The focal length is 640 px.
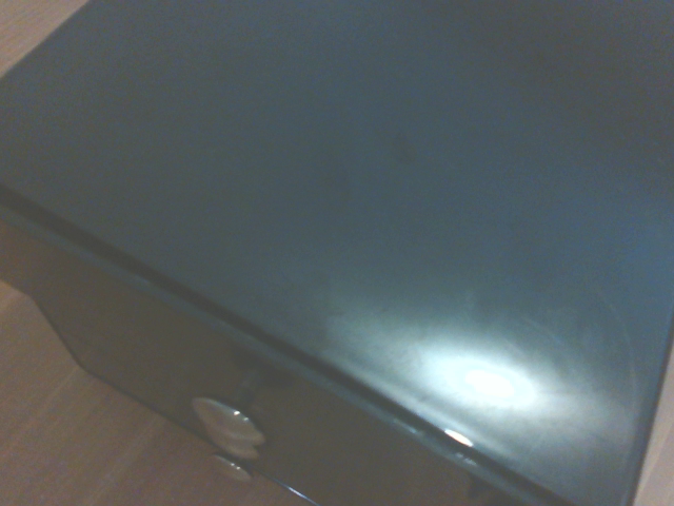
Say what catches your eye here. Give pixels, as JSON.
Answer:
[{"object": "small pale knob", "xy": [226, 427]}]

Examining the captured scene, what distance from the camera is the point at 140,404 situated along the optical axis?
0.894 feet

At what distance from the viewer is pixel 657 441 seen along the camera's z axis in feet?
0.99
